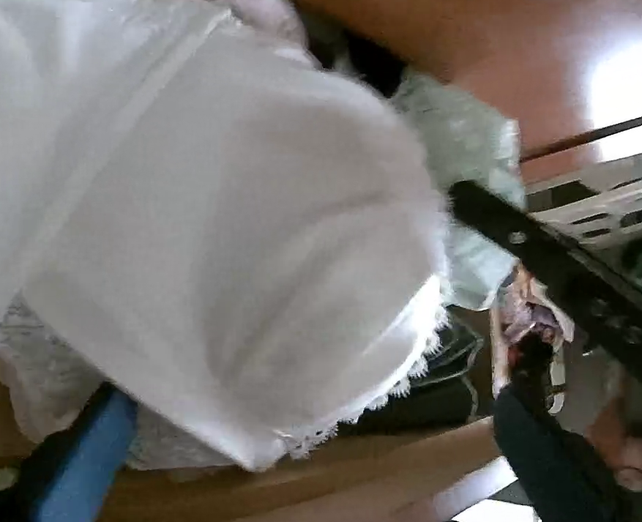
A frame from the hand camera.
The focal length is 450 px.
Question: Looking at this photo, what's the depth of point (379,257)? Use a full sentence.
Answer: Looking through the camera, point (379,257) is about 13.3cm away.

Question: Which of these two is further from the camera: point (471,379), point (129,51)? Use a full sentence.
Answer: Comparing how far point (471,379) and point (129,51) are from the camera, the farther is point (471,379).

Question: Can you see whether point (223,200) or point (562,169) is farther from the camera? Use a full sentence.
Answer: Comparing point (562,169) and point (223,200), the more distant object is point (562,169).

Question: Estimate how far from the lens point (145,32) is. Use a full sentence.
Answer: The distance between the lens and point (145,32) is 11.8cm.

